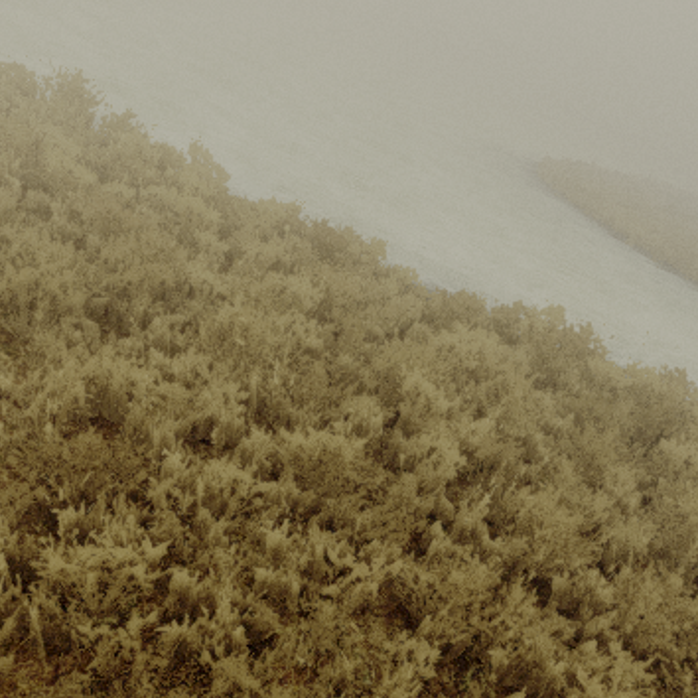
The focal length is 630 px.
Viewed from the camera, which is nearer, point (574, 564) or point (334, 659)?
point (334, 659)

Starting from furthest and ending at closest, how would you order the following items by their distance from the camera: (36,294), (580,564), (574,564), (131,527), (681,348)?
(681,348) > (36,294) > (580,564) > (574,564) > (131,527)

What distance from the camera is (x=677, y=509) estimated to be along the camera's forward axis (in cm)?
562

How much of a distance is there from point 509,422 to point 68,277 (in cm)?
425

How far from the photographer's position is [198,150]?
10.2 meters

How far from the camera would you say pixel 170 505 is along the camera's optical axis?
434cm

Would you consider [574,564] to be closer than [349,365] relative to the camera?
Yes

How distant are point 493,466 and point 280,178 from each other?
8.78 meters

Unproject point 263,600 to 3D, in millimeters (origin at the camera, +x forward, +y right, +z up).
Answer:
(3992, -509, -1571)

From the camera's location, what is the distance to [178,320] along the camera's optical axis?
6259mm

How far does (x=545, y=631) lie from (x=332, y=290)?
4447 millimetres

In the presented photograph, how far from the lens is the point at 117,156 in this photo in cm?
904

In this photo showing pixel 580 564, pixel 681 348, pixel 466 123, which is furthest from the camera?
pixel 466 123

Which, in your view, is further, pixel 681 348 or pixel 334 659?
pixel 681 348

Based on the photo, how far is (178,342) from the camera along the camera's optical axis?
568 centimetres

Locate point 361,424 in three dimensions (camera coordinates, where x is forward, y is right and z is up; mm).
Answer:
(5690, 146, -689)

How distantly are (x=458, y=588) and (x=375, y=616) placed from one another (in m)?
0.61

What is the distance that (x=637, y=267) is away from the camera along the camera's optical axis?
1747 cm

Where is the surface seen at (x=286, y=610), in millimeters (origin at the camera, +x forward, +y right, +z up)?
(4079, -374, -1678)

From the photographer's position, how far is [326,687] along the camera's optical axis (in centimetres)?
352

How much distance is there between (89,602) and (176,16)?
27.6 m
